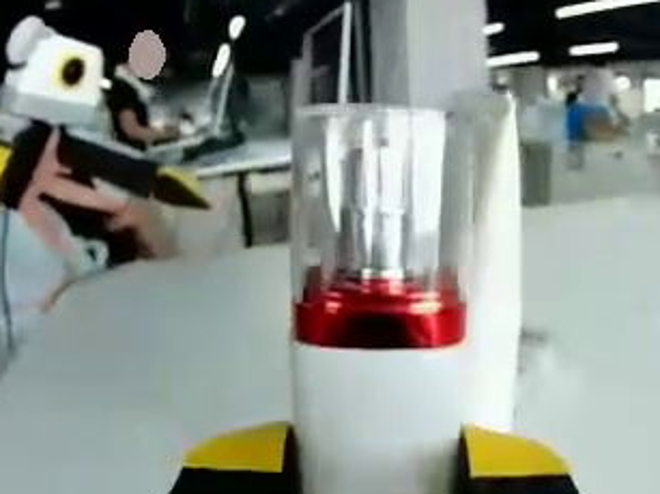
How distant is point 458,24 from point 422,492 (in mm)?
5179

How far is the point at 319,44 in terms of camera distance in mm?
840

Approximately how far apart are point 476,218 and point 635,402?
0.706 feet

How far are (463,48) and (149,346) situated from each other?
493.3 centimetres

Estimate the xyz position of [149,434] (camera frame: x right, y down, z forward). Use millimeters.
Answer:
(-119, 122, 262)

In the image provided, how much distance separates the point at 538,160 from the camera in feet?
11.203

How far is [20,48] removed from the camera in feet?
0.837

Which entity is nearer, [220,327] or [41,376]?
[41,376]

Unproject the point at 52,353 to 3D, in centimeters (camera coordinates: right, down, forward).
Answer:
(-26.8, 10.4, 37.1)

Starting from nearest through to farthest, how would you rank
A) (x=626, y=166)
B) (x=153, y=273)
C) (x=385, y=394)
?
1. (x=385, y=394)
2. (x=153, y=273)
3. (x=626, y=166)

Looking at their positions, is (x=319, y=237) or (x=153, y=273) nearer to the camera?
(x=319, y=237)

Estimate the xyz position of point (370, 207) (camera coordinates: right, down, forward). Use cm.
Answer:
(0.8, -0.8, 8.8)

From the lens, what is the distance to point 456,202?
92mm

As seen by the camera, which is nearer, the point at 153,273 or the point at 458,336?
the point at 458,336

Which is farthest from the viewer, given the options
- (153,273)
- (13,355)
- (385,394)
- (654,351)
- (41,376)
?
(153,273)

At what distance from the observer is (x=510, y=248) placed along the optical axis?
0.427ft

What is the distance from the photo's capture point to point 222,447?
0.311 ft

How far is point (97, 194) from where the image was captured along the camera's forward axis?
33.0 centimetres

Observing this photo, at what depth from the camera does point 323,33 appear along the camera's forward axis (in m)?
0.808

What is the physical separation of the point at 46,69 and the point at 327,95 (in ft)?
1.886

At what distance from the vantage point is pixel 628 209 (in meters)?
0.759

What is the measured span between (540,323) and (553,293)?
0.075 metres

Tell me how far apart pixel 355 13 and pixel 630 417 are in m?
0.709
